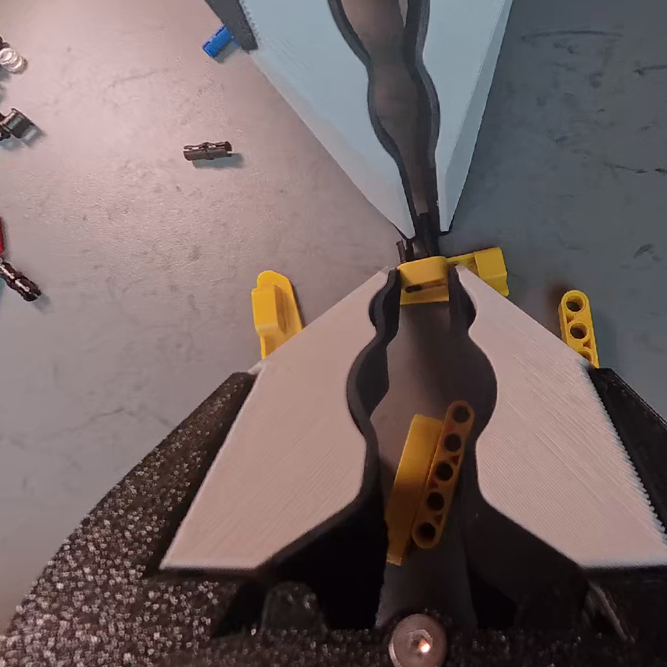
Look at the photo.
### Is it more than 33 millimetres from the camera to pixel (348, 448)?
yes

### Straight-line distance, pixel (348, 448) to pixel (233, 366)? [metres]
~0.092 metres

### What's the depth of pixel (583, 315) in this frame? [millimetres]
~129 millimetres

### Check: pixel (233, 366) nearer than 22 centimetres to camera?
yes

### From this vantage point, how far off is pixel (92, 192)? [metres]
~0.198 metres

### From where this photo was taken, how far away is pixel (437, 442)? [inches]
~5.3 inches

